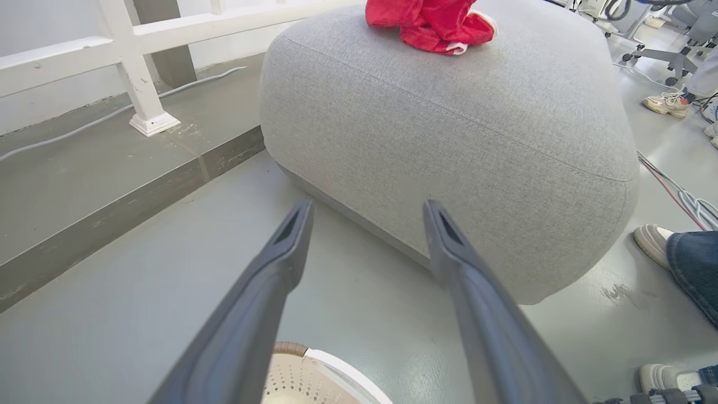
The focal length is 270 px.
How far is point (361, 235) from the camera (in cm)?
56.1
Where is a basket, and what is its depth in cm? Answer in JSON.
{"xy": [312, 377], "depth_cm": 29.2}
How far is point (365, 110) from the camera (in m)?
0.350
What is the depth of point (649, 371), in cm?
44.3
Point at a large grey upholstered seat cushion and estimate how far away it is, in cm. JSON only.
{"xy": [487, 129], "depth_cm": 30.3}
